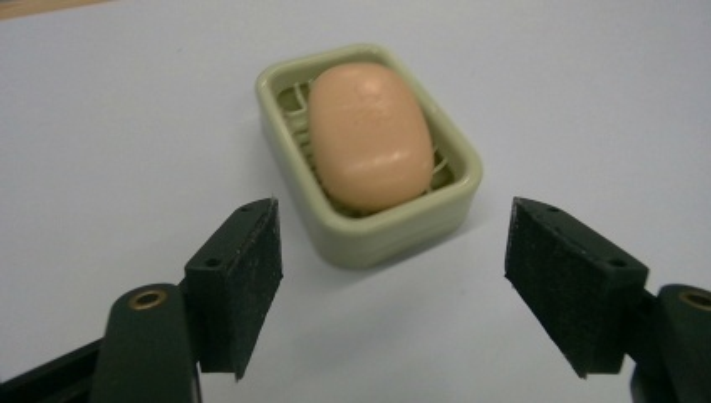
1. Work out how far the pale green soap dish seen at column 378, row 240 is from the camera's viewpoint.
~15.8 centimetres
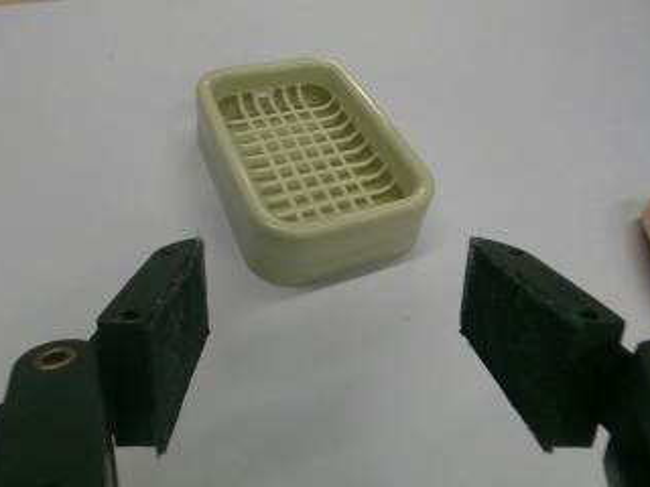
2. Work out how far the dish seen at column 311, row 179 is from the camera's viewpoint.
~21.2 centimetres
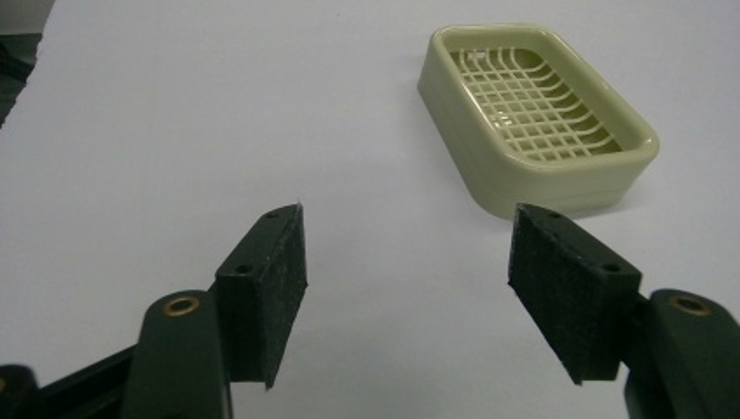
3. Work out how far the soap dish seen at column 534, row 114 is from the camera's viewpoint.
~20.5 centimetres
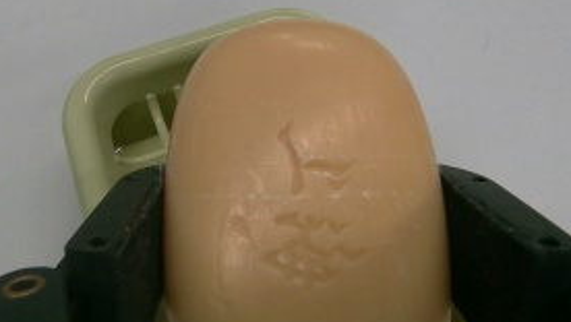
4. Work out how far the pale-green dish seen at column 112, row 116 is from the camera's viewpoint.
~12.5 centimetres
